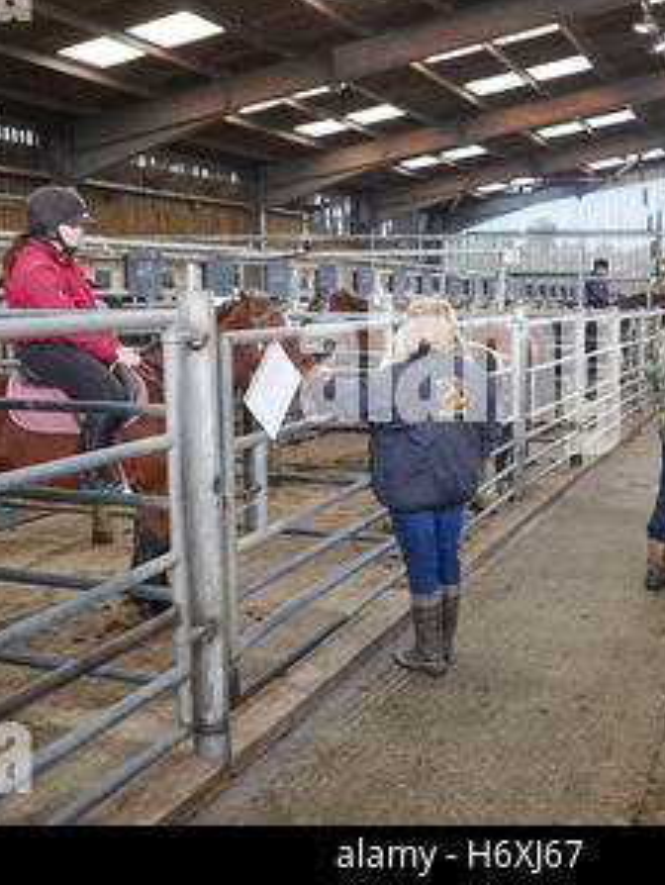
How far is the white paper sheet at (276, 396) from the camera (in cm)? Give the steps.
Edge pixels: (279, 343), (271, 438)
Physical span ≈ 34.5 cm
Span in the image = sqrt((279 - 271)^2 + (438 - 343)^2) = 95 px
Focal length ≈ 860 px
Distance = focal length * physical span / span in the image = 860 * 34.5 / 95 = 312.3 cm
